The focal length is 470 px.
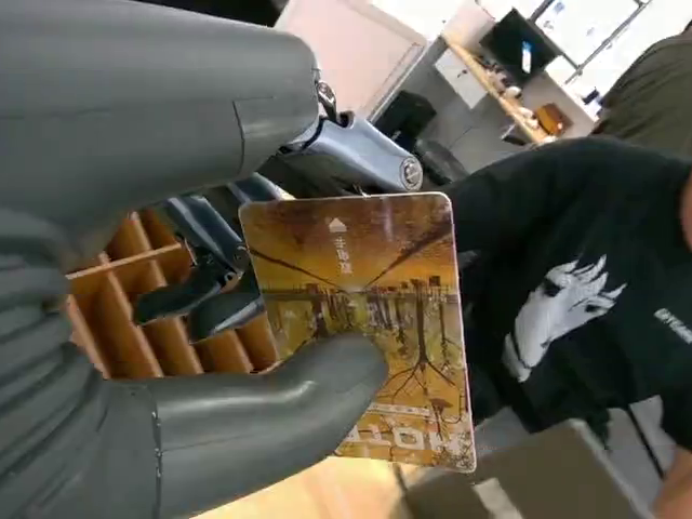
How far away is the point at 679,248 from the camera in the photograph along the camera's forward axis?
513 mm

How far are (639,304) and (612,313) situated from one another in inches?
1.30

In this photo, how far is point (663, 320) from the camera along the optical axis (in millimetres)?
529

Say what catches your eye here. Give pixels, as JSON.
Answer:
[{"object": "golden-brown card", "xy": [366, 323]}]

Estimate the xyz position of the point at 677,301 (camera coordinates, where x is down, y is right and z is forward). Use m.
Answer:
(0.050, 0.398, 0.519)

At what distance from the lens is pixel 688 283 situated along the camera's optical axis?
51.3cm

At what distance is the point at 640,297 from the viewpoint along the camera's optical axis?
53.7cm

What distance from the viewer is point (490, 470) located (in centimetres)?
30.0

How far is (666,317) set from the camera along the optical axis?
0.527m

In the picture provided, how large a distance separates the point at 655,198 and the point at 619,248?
72 mm

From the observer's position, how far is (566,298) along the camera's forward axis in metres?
0.579

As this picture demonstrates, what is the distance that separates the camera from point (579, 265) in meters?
0.562

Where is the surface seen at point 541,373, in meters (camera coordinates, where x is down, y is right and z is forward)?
(0.159, 0.272, 0.623)
